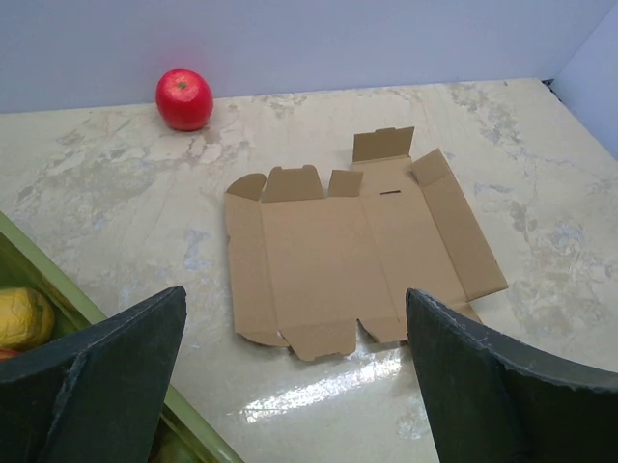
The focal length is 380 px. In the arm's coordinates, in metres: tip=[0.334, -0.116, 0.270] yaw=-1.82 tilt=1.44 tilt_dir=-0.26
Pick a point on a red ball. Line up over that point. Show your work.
Red ball: at (185, 103)
Going straight down, the gripper lands at: (263, 409)
Gap right in the picture ≈ -0.132 m
Gap up in the picture ≈ 0.355 m
Picture right, in the arm's axes = (cos(yaw), sin(yaw)) = (cos(-1.82), sin(-1.82)) = (-0.247, -0.969)
Picture up, in the arm's axes = (-sin(yaw), cos(yaw)) = (0.969, -0.247)
Move = gap right * picture right + gap up * picture up = -0.132 * (-0.247, -0.969) + 0.355 * (0.969, -0.247) = (0.377, 0.040) m
Goal = tip + move = (0.334, -0.116) + (0.377, 0.040) = (0.711, -0.076) m
Length of the move = sqrt(0.377^2 + 0.040^2) = 0.379 m
Lined up to begin with (within 0.02 m)? 0.379 >= 0.02, so no
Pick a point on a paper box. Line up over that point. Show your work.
Paper box: at (321, 262)
Going straight down, the gripper lands at: (263, 409)
Gap right in the picture ≈ 0.058 m
Gap up in the picture ≈ 0.167 m
Picture right, in the arm's axes = (cos(yaw), sin(yaw)) = (cos(-1.82), sin(-1.82)) = (-0.247, -0.969)
Picture up, in the arm's axes = (-sin(yaw), cos(yaw)) = (0.969, -0.247)
Move = gap right * picture right + gap up * picture up = 0.058 * (-0.247, -0.969) + 0.167 * (0.969, -0.247) = (0.147, -0.097) m
Goal = tip + move = (0.334, -0.116) + (0.147, -0.097) = (0.481, -0.213) m
Length of the move = sqrt(0.147^2 + (-0.097)^2) = 0.176 m
Lined up to begin with (within 0.02 m)? 0.176 >= 0.02, so no
